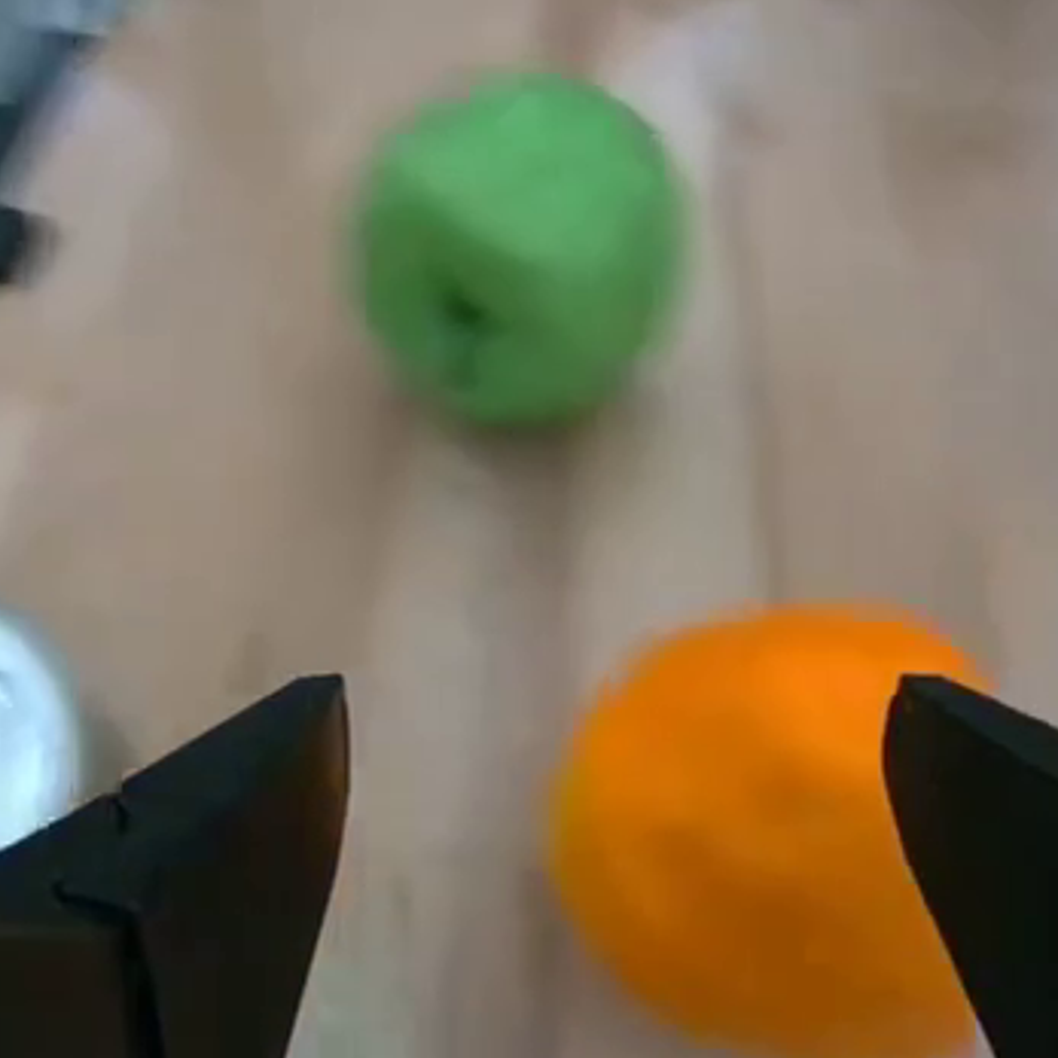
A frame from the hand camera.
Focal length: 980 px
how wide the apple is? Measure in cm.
About 7.0 cm.

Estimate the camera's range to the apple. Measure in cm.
About 19.1 cm.

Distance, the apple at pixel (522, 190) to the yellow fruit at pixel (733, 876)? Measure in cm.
About 13.3 cm.

